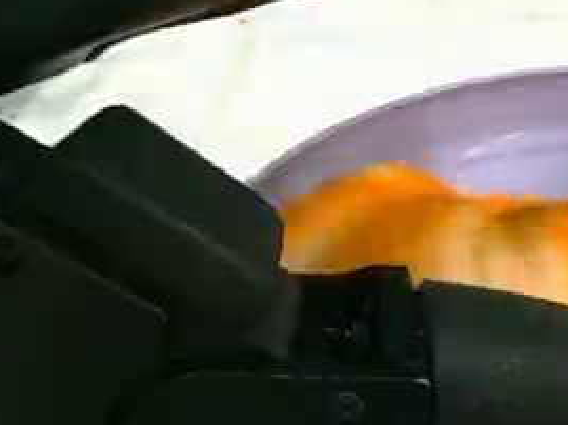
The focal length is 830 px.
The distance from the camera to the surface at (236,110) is 332 mm.
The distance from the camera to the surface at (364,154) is 231 mm.
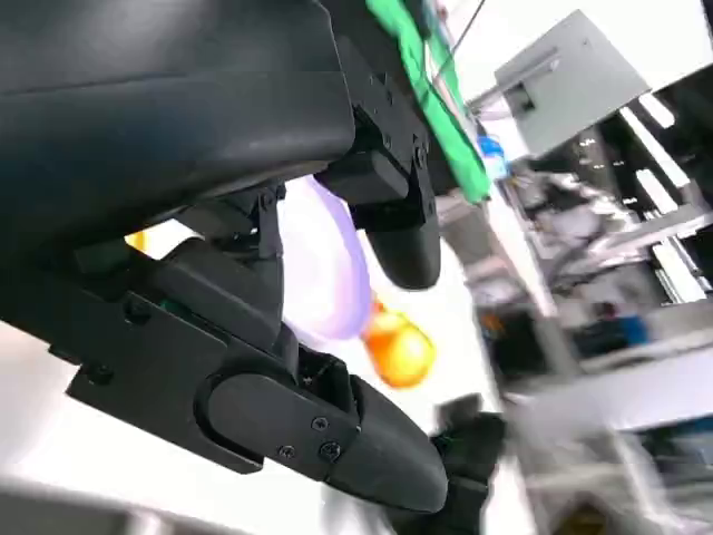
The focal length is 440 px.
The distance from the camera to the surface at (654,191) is 4510 mm.
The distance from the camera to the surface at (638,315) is 4599 mm.
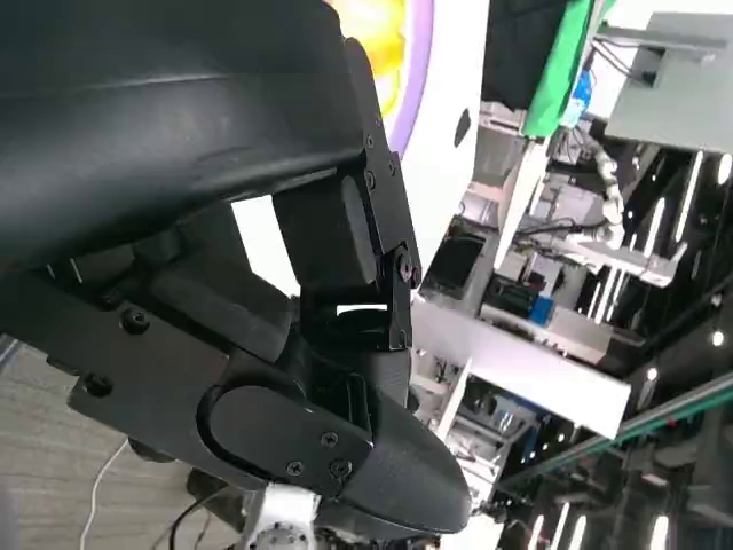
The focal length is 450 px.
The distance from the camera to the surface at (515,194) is 1278 mm.
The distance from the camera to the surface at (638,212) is 4959 mm.
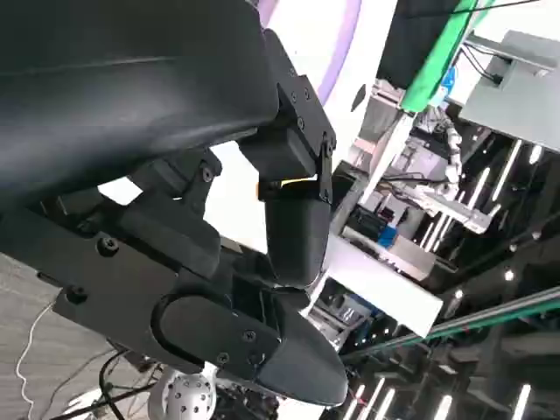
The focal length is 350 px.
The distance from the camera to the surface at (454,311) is 4414 mm.
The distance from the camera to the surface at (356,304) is 5150 mm.
